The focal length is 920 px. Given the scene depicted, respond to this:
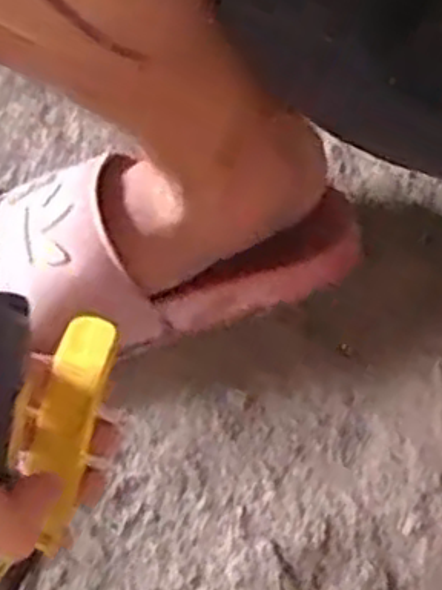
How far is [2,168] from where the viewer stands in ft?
1.848

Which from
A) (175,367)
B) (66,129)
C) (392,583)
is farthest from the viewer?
(66,129)

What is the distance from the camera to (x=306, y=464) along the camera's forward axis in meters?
0.467

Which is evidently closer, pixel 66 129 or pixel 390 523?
pixel 390 523

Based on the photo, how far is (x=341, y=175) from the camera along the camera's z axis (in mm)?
565

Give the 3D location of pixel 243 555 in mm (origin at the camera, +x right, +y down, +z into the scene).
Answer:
(11, 127, 441)

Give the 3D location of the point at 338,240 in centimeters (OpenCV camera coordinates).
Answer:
(6.6, -3.0, 52.3)

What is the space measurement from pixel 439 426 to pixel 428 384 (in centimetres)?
2.4

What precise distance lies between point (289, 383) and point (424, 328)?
3.21 inches

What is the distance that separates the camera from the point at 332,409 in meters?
0.482

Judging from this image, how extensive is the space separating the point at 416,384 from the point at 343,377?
1.53 inches

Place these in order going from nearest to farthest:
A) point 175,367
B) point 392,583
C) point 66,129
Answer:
point 392,583
point 175,367
point 66,129

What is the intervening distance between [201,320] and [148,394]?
0.049 metres

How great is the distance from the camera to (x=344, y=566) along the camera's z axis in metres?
0.439

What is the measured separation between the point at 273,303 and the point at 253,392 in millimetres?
53

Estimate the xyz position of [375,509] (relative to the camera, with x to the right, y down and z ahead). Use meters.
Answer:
(0.077, 0.107, 0.454)

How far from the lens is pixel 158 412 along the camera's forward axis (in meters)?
0.478

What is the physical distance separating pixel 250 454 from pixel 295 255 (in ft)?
0.381

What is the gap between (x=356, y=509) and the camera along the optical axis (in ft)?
1.490

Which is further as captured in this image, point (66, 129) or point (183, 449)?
point (66, 129)

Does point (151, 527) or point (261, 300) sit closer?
point (151, 527)

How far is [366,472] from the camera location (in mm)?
464

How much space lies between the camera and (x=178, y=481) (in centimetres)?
46.0
